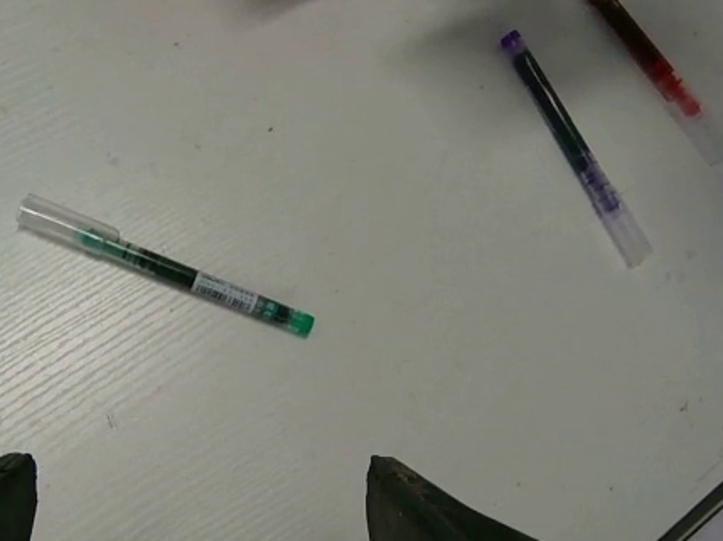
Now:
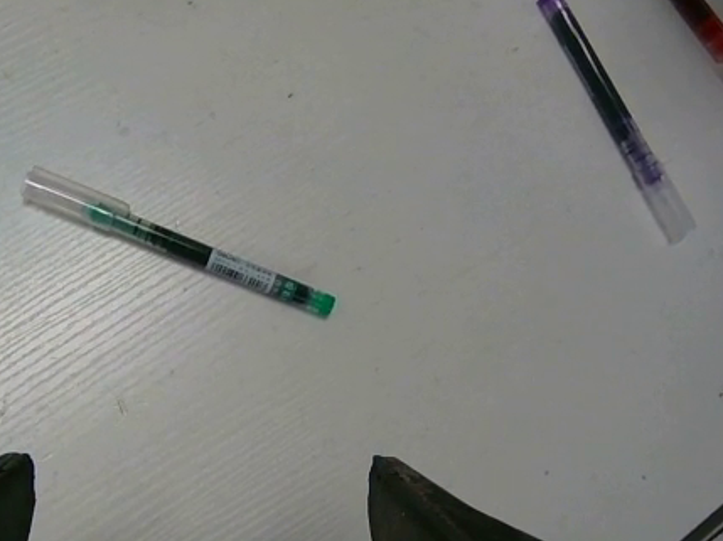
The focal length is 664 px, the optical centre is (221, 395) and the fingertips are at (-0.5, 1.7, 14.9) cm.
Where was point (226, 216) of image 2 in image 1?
[211, 241]
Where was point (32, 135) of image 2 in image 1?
[27, 165]
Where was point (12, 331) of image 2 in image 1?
[7, 349]
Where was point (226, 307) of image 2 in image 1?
[211, 327]
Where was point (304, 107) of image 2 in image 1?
[283, 139]
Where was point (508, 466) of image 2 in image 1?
[482, 477]
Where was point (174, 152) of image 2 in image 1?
[161, 181]
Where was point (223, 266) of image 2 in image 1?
[208, 288]
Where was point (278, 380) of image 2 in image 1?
[261, 395]
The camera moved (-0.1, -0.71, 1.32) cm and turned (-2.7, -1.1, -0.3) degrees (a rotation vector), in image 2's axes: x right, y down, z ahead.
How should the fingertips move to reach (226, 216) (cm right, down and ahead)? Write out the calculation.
Match in image 1: (211, 241)
Lens distortion: small
Without the rotation = (211, 241) rotated by (2.7, 1.1, 0.3) degrees = (225, 208)
Parallax in y = 208 - 216 = -8 px, too small to triangulate
Depth by eye ≈ 29.4 cm
Right of the camera = (x - centre x) × depth / focal length = (226 - 221) × 29.4 / 664 = 0.2 cm
Down from the camera = (y - centre y) × depth / focal length = (216 - 395) × 29.4 / 664 = -7.9 cm
From the fingertips = (right, down, depth) - fingertips = (0.2, -7.9, 29.4) - (-0.5, 1.7, 14.9) = (0.7, -9.6, 14.5) cm
Would the fingertips close on that exact spot? no
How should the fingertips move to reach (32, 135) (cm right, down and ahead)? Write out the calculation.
Match in image 1: (27, 165)
Lens distortion: small
Without the rotation = (27, 165) rotated by (2.7, 1.1, 0.3) degrees = (39, 130)
Parallax in x = 39 - 32 = 7 px, too small to triangulate
Depth by eye ≈ 28.3 cm
Right of the camera = (x - centre x) × depth / focal length = (32 - 221) × 28.3 / 664 = -8.1 cm
Down from the camera = (y - centre y) × depth / focal length = (135 - 395) × 28.3 / 664 = -11.1 cm
From the fingertips = (right, down, depth) - fingertips = (-8.1, -11.1, 28.3) - (-0.5, 1.7, 14.9) = (-7.6, -12.8, 13.4) cm
Would the fingertips close on that exact spot? no
